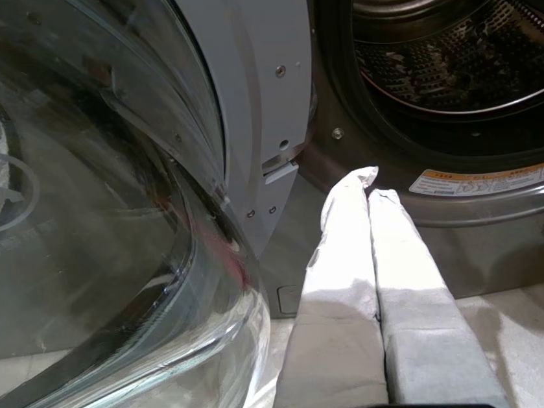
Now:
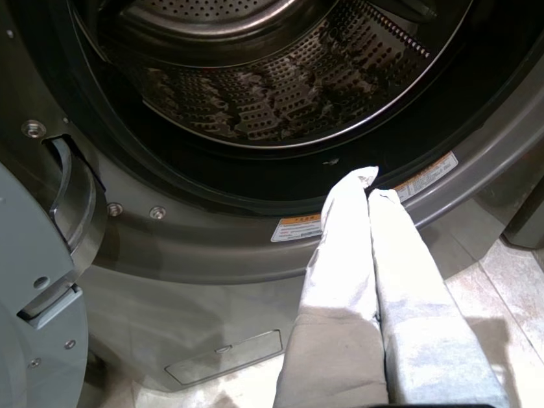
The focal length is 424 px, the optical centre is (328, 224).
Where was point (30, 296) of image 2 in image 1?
[277, 152]
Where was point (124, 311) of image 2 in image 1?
[276, 221]
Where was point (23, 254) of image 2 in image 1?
[288, 115]
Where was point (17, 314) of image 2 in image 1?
[262, 164]
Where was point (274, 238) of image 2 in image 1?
[412, 188]
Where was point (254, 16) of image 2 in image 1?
[410, 1]
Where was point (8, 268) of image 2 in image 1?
[277, 122]
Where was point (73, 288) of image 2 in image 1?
[291, 162]
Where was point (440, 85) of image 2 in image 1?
out of view
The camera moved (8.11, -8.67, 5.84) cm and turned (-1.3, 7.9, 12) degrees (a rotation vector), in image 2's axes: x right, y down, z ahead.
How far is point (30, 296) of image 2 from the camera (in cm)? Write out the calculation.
Match in image 1: (277, 152)
Lens distortion: small
Corrected for the turn = (277, 152) rotated by (1.3, -7.9, -12) degrees = (201, 159)
Parallax in x = 201 - 30 = 171 px
Pixels from centre = 201 - 328 = -127 px
Depth = (focal length * move right - pixels from centre * move ahead) / parallax = (424 * 8.11 - (-127) * 5.84) / 171 = (3438.64 - (-741.68)) / 171 = 4180.32 / 171 = 24.4 cm
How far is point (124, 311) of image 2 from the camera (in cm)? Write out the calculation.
Match in image 1: (276, 221)
Lens distortion: small
Corrected for the turn = (276, 221) rotated by (1.3, -7.9, -12) degrees = (215, 229)
Parallax in x = 215 - 124 = 91 px
Pixels from centre = 215 - 328 = -113 px
Depth = (focal length * move right - pixels from centre * move ahead) / parallax = (424 * 8.11 - (-113) * 5.84) / 91 = (3438.64 - (-659.92)) / 91 = 4098.56 / 91 = 45.0 cm
